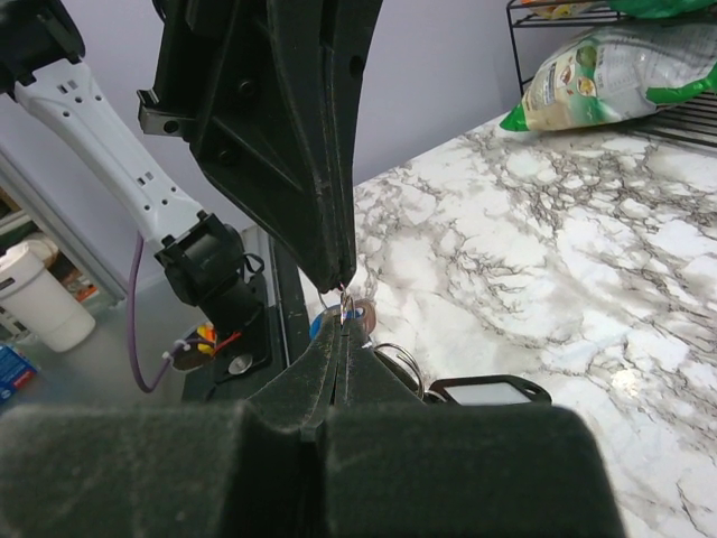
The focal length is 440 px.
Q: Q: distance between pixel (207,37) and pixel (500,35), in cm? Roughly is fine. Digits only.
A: 73
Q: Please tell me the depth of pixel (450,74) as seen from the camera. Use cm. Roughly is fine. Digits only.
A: 76
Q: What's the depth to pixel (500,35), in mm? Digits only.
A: 740
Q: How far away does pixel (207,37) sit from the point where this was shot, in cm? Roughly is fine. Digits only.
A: 15
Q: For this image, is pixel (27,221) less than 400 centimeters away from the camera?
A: yes
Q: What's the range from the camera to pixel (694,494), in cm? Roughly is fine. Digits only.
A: 25
